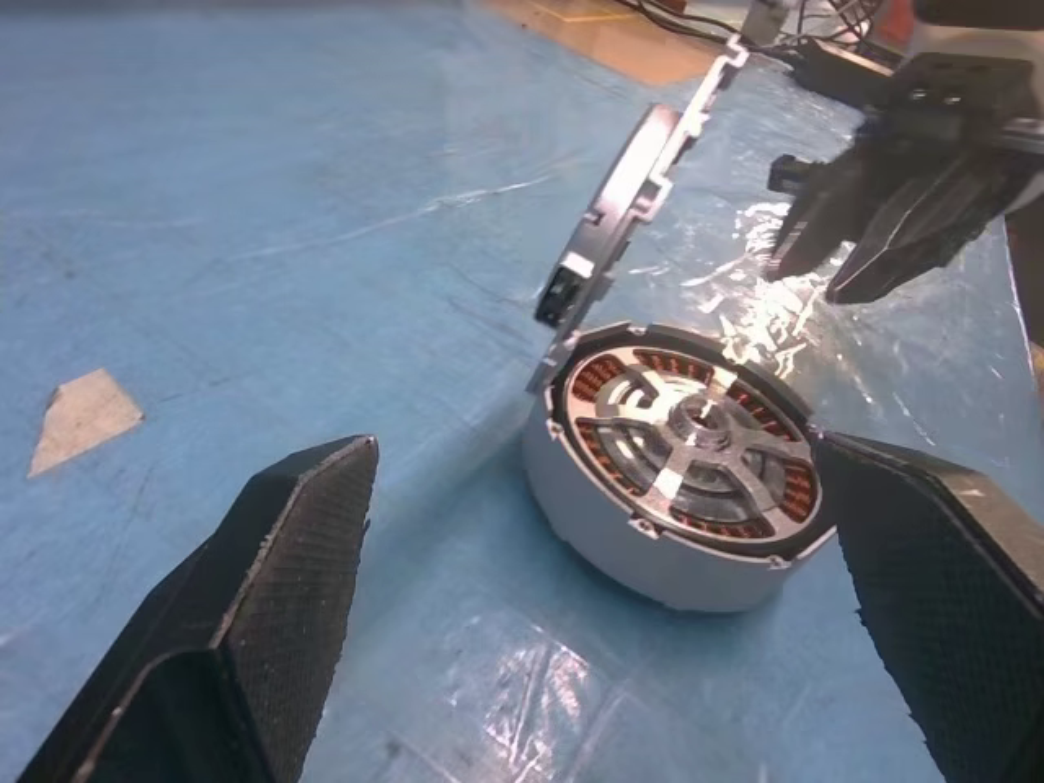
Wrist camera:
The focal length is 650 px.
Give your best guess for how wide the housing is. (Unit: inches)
3.1

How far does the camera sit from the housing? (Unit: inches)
5.9

